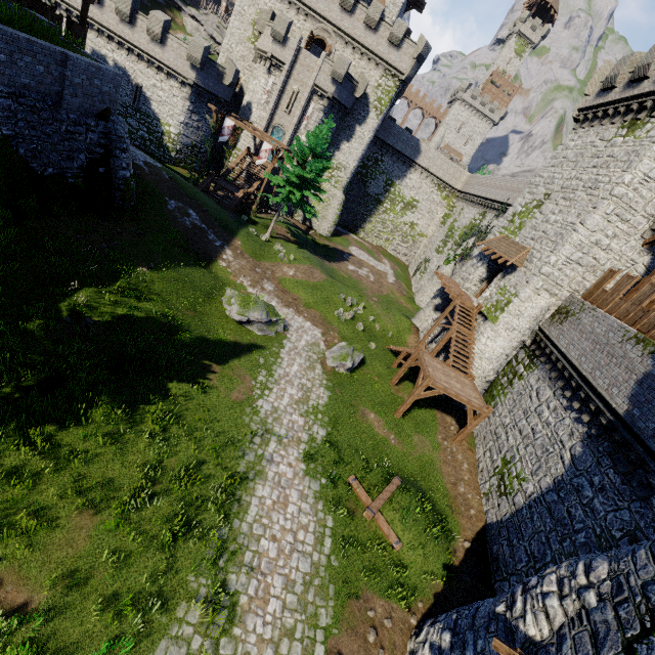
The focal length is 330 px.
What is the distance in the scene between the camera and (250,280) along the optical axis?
75.6ft

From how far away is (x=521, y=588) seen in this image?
330 inches

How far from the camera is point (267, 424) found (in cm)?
1373

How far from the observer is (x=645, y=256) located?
60.4 ft

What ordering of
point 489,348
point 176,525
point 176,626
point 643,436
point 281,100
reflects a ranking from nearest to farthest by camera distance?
1. point 176,626
2. point 176,525
3. point 643,436
4. point 489,348
5. point 281,100

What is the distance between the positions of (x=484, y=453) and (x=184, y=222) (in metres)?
23.6

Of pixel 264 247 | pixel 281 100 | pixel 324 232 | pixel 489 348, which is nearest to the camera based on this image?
pixel 489 348

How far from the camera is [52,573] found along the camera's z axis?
722cm

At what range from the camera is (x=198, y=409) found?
1254 cm

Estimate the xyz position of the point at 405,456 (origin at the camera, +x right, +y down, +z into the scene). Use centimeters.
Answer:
(395, 653, 1652)

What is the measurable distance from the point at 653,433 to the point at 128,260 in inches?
839

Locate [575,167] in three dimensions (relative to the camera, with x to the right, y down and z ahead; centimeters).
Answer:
(1616, -1043, 2133)

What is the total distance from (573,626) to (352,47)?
47.3 metres

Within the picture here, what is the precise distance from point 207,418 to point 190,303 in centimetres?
723

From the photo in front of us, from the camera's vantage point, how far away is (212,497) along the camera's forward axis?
996 cm

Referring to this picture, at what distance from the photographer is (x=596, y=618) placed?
6.49m

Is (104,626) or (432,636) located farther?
(432,636)

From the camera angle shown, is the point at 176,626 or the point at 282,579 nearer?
the point at 176,626

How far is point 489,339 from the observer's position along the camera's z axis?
21.1m

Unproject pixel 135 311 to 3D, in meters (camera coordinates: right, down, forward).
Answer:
(-8.09, -0.67, 13.80)

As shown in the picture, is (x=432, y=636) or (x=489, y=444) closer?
(x=432, y=636)

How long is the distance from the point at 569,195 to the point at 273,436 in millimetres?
22604

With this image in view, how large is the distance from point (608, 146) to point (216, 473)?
27.0 metres
